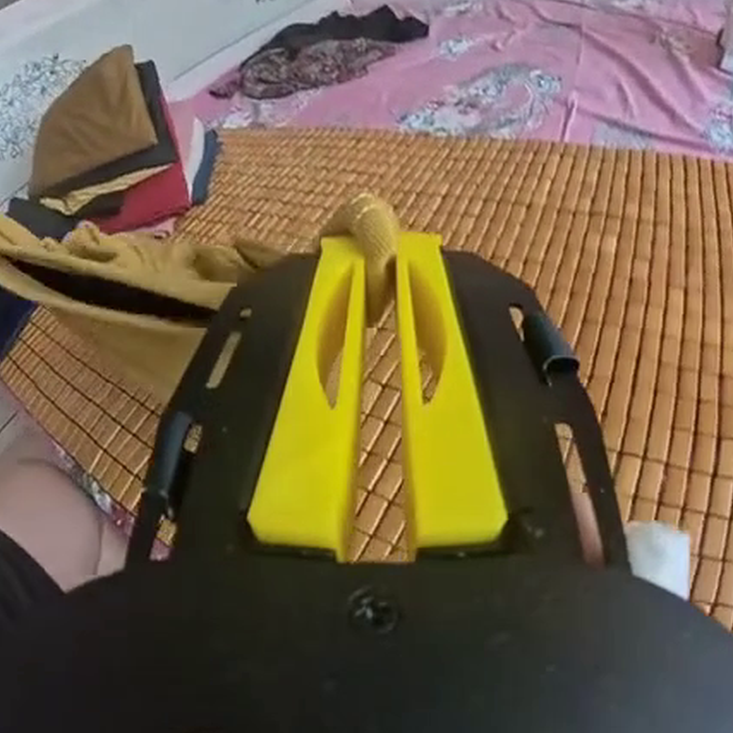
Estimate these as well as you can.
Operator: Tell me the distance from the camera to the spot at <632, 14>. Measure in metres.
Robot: Estimated at 1.092 meters.
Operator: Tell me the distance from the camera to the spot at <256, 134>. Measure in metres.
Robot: Estimated at 1.112 meters.
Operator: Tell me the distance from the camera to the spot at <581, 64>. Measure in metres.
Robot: Estimated at 0.970 meters.
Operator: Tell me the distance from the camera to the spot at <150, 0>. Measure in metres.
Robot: Estimated at 1.105 meters.
